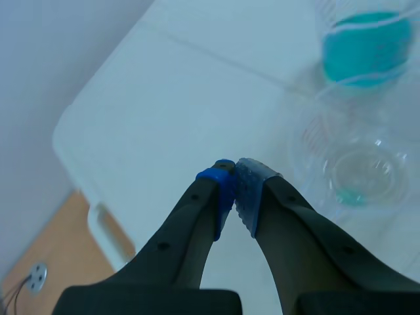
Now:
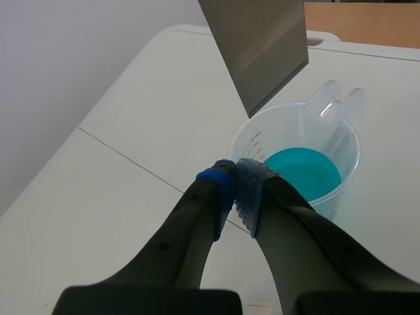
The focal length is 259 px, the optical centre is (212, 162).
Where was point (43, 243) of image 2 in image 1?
[107, 127]
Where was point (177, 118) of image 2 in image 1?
[234, 15]
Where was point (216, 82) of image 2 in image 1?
out of view
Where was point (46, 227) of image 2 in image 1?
[109, 115]
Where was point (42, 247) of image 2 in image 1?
[106, 130]
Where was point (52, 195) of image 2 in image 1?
[112, 90]
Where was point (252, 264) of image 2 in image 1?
[307, 131]
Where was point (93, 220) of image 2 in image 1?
[153, 106]
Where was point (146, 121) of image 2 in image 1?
[201, 20]
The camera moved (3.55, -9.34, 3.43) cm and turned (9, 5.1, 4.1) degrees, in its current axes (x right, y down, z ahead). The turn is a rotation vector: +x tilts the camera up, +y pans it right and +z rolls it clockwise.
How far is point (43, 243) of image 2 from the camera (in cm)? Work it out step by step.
Match in image 1: (107, 127)
Lens distortion: small
With the camera's turn undone = (107, 127) rotated by (-9, -5.1, -4.1) degrees = (79, 176)
Parallax in y = 176 - 243 = -67 px
Pixels from centre = 176 - 162 = 14 px
Depth = (focal length * move down - pixels from centre * move ahead) / parallax = (259 * (-9.34) - 14 * 3.43) / (-67) = (-2419.06 - 48.02) / (-67) = -2467.08 / (-67) = 36.8 cm
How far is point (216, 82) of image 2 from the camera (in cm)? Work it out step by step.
Match in image 1: out of view, so can't triangulate
Estimated depth ≈ 38.9 cm
